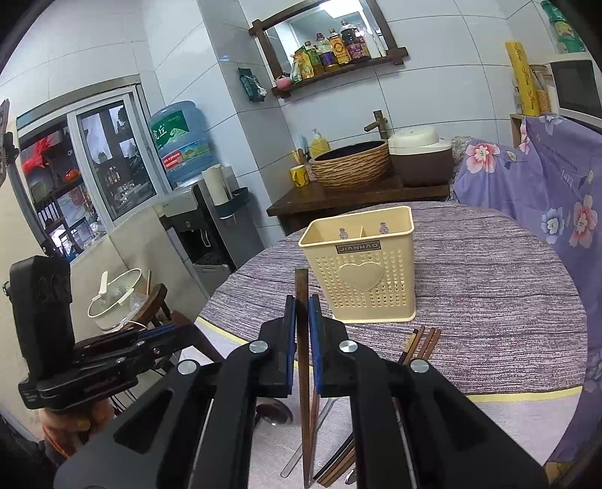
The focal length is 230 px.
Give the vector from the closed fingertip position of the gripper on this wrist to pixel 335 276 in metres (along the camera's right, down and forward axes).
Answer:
(0.044, 0.007, 0.168)

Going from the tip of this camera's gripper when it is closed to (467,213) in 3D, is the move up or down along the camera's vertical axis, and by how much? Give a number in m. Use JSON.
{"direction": "up", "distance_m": 0.110}

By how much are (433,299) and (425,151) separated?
1.710ft

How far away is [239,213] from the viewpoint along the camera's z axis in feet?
3.697

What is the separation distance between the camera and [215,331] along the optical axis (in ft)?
1.394

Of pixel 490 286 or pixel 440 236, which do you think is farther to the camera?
pixel 440 236

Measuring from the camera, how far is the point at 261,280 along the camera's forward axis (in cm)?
54.0

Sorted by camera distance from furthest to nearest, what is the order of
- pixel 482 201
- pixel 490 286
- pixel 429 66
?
pixel 429 66
pixel 482 201
pixel 490 286

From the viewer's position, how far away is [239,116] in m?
0.925

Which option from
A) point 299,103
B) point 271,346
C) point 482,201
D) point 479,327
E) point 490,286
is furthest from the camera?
point 299,103

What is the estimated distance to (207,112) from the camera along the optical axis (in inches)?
37.75

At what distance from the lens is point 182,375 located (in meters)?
0.060

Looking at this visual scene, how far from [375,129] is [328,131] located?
0.879 ft

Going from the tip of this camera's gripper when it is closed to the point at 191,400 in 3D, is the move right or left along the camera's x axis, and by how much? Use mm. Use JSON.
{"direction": "left", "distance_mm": 35}

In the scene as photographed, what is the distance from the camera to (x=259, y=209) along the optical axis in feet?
3.830

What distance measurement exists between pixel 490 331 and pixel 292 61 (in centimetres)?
145.1

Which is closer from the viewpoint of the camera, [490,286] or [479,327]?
[479,327]

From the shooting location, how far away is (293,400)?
251mm

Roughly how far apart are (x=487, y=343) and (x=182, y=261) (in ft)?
4.336

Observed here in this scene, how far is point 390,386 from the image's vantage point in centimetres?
6.4

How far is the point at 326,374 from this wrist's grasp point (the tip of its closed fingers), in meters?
0.062

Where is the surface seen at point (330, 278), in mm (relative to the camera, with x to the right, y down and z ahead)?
(39, 47, 303)

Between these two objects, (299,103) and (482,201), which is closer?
(482,201)

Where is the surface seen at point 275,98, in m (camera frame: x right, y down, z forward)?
(-0.149, -0.847, 1.160)

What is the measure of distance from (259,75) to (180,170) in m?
0.689

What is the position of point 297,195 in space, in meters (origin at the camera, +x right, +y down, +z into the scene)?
(-0.021, -0.229, 1.097)

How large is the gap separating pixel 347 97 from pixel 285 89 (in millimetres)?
339
